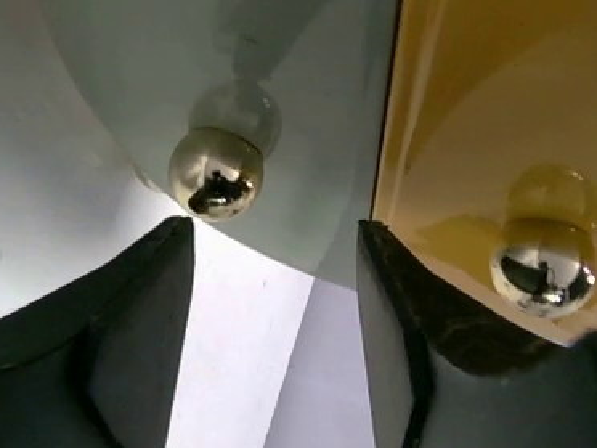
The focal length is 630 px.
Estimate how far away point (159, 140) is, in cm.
16.7
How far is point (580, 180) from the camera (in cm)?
11.9
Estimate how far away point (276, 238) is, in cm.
20.8
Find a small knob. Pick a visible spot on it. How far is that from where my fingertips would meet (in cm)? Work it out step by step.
Where the fingertips would meet: at (273, 231), depth ≈ 14.9 cm
Small knob: at (217, 169), depth ≈ 14.8 cm
Ahead = object depth - fingertip depth = 14.8 - 14.9 = -0.1 cm
Right of the fingertips ≈ -1.3 cm
Down from the fingertips ≈ -1.5 cm
Straight-line distance = sqrt(ahead^2 + right^2 + down^2) = sqrt((-0.1)^2 + (-1.3)^2 + (-1.5)^2) = 2.0 cm
